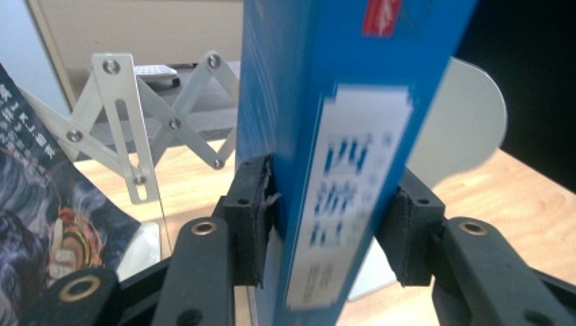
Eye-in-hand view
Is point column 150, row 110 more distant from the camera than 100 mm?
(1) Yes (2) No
1
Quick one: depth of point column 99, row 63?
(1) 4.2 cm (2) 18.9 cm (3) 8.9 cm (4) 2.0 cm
2
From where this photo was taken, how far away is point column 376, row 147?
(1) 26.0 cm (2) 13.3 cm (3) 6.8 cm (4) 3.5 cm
3
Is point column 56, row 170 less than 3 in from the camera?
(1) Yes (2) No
2
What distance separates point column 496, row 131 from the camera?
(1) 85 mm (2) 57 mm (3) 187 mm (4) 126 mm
3
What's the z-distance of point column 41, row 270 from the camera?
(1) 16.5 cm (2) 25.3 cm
1
